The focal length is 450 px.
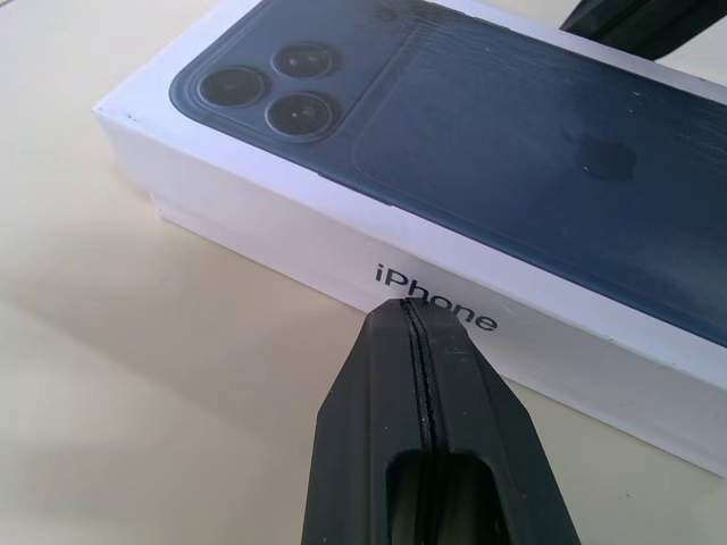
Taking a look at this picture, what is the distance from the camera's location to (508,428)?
62mm

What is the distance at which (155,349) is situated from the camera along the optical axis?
0.349 feet

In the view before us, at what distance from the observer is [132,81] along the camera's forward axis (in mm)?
100

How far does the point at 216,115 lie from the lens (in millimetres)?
96

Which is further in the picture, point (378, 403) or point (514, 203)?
point (514, 203)

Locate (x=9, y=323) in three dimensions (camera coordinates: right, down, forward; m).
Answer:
(-0.085, 0.012, 0.106)

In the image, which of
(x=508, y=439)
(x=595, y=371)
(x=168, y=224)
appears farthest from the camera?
(x=168, y=224)

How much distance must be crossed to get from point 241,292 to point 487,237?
64 mm

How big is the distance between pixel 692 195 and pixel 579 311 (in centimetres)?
4.5

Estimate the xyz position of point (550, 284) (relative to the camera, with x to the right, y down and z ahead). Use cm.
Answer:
(3.3, 0.2, 8.1)

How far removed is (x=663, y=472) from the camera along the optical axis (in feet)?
0.34

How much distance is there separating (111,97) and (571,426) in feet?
0.42

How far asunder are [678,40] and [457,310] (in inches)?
4.19

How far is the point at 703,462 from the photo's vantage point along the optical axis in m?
0.10

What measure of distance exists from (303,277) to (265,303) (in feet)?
0.04

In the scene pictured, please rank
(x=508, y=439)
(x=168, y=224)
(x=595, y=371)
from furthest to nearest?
(x=168, y=224)
(x=595, y=371)
(x=508, y=439)

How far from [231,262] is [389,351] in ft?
0.21

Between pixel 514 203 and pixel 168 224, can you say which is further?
pixel 168 224

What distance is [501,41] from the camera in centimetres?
11.8

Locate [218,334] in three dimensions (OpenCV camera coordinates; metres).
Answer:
(-0.036, 0.015, 0.110)

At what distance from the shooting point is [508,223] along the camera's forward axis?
0.09m

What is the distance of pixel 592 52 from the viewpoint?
0.12 meters

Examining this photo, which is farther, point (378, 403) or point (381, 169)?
point (381, 169)
